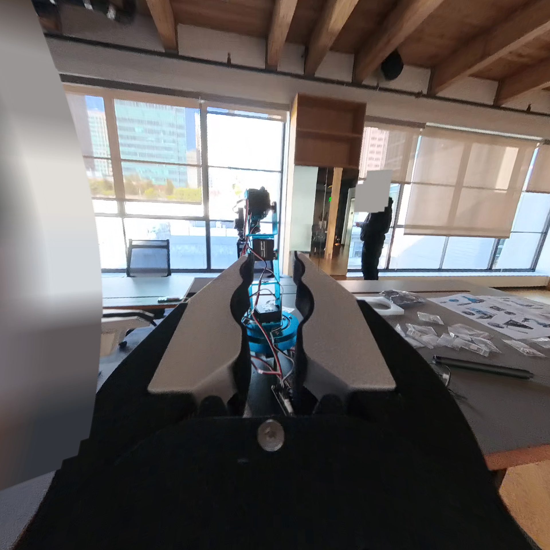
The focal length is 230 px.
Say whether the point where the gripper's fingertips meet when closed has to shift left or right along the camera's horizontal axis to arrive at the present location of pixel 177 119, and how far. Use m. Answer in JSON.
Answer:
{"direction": "left", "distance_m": 1.366}

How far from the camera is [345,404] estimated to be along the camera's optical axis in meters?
0.064

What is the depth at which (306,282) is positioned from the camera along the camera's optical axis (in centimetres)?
10.5

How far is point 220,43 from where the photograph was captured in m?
2.864

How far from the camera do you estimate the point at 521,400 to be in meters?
0.374

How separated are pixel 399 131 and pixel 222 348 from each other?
4662mm

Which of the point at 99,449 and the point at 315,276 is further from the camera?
the point at 315,276

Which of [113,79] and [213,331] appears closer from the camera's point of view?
[213,331]

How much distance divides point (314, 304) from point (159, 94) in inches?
161.63

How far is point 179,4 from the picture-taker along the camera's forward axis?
2.484 metres

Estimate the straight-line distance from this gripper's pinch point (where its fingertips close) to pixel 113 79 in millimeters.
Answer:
4043

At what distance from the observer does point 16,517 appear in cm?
40.3

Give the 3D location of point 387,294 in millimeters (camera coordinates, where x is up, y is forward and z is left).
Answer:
(-69, 798, -390)

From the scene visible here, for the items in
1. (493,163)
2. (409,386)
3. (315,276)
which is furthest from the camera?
(493,163)

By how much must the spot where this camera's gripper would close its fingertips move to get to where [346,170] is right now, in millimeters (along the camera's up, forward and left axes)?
(1459, 3082, -1000)

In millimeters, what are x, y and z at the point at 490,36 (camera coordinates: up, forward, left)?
(2714, 2623, -2450)

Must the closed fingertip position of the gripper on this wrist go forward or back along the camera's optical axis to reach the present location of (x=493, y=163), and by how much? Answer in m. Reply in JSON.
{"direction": "forward", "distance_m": 3.893}

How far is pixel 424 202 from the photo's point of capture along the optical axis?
4.042 meters

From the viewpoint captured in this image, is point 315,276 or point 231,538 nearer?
point 231,538

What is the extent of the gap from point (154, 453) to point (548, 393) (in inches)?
24.46

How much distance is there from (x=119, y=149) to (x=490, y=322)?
4.254 metres

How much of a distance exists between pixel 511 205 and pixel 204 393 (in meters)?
6.338

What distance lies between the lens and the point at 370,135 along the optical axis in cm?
357.8

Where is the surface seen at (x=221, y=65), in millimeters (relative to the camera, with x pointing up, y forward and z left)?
(2558, 2814, 655)

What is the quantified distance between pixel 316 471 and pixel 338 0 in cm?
327.6

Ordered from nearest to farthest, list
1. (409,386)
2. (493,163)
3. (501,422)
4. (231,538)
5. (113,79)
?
(231,538)
(409,386)
(501,422)
(113,79)
(493,163)

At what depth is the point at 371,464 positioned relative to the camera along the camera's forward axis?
4.6 centimetres
